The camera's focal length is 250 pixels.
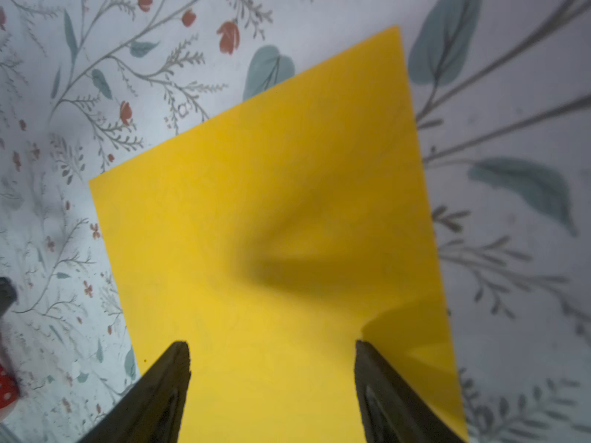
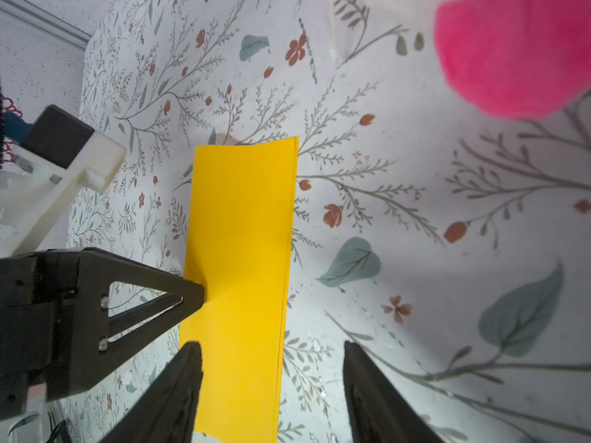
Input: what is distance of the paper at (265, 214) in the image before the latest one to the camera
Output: approx. 10.6 cm
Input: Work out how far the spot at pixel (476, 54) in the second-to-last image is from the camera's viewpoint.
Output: approx. 7.0 cm
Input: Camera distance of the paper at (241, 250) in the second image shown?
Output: approx. 16.9 cm
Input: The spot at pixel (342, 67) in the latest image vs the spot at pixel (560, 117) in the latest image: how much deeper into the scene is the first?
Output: approx. 4.5 cm
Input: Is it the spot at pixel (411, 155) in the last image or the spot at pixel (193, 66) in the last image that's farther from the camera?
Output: the spot at pixel (193, 66) in the last image
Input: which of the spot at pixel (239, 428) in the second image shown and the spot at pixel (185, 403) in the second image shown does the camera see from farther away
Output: the spot at pixel (239, 428) in the second image shown
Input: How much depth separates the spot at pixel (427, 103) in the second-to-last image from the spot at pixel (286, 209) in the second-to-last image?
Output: approx. 2.5 cm
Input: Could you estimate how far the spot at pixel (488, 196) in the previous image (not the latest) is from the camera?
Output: approx. 7.6 cm
